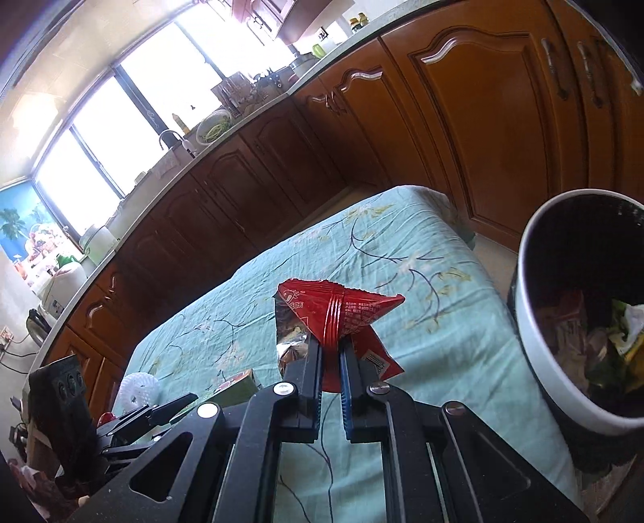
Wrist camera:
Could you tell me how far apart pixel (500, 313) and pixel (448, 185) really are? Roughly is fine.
Looks like 676 millimeters.
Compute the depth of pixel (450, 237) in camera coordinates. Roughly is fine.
About 225 millimeters.
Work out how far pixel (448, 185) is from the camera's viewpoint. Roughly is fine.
683 millimeters or so.
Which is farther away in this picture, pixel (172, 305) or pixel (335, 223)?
I'd go with pixel (172, 305).
